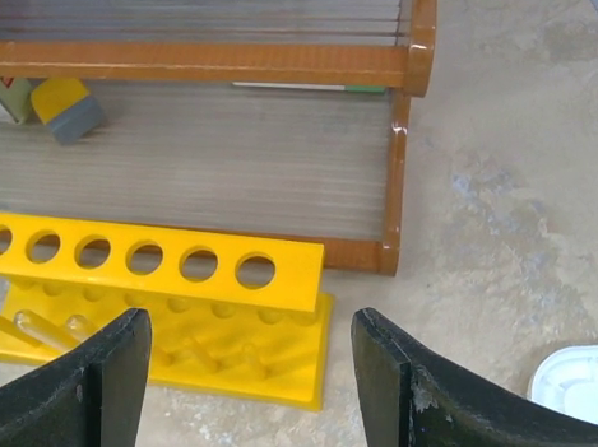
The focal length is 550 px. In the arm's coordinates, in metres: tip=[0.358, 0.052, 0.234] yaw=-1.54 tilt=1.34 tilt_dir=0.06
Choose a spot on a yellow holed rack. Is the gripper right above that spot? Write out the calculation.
Yellow holed rack: at (240, 330)
Spot straight below the gripper: (309, 433)
Offset right in the image ≈ -0.041 m
Offset up in the image ≈ 0.063 m
Image right, in the arm's axes = (cos(yaw), sin(yaw)) = (cos(-1.54), sin(-1.54)) = (0.031, -1.000)
Image up, in the arm's axes = (-sin(yaw), cos(yaw)) = (1.000, 0.031)
Move = offset right × image right + offset up × image up = -0.041 × (0.031, -1.000) + 0.063 × (1.000, 0.031) = (0.062, 0.043) m
New position = tip + move = (0.358, 0.052) + (0.062, 0.043) = (0.420, 0.095) m
Distance to move = √(0.062² + 0.043²) = 0.075 m
Lined up (within 0.02 m)? 0.075 ≥ 0.02, so no
